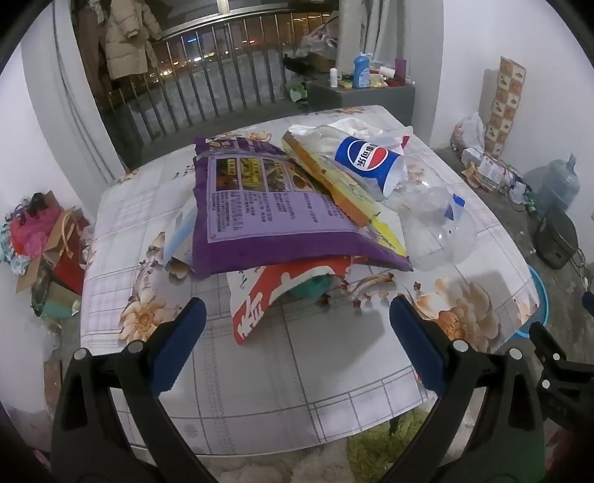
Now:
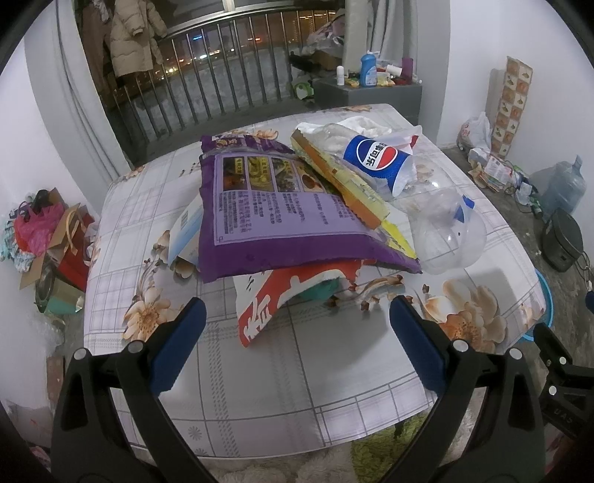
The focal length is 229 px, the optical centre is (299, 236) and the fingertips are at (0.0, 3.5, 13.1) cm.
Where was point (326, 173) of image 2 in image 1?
[315, 173]
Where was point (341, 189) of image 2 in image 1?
[330, 188]
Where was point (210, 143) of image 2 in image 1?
[204, 145]
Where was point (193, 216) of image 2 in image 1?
[187, 217]
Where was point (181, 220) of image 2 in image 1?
[176, 221]
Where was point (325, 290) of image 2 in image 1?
[317, 287]
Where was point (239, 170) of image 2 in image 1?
[231, 171]
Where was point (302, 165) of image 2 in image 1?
[292, 166]
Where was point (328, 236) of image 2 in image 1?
[318, 234]
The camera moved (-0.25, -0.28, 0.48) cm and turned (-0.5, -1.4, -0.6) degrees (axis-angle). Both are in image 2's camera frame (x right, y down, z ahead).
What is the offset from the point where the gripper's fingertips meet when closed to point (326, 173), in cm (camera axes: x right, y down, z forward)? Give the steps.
Same point in image 1: (315, 173)
Lens distortion: small
Without the rotation = (315, 173) rotated by (0.5, 1.4, 0.6) degrees = (321, 171)
Parallax in x = 321 - 326 = -5 px, too small to triangulate
Depth: about 16.5 cm
Right of the camera: about 2.0 cm
Down from the camera: about -4.7 cm
From the fingertips = (right, down, depth) - fingertips = (2.0, -4.7, 16.5) - (0.0, 3.5, 13.1) = (2.0, -8.2, 3.4) cm
Between the fingers? no
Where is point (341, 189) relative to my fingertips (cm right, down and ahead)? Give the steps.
Same point in image 1: (330, 188)
Lens distortion: small
Without the rotation = (330, 188) rotated by (0.5, 1.4, 0.6) degrees = (336, 186)
Parallax in x = 336 - 341 = -5 px, too small to triangulate
Depth: about 16.0 cm
Right of the camera = (x - centre x) * depth / focal length = (341 - 299) * 16.0 / 229 = 2.9 cm
Down from the camera = (y - centre y) * depth / focal length = (189 - 236) * 16.0 / 229 = -3.3 cm
From the fingertips = (right, down, depth) - fingertips = (2.9, -3.3, 16.0) - (0.0, 3.5, 13.1) = (2.9, -6.8, 2.9) cm
Between the fingers? no
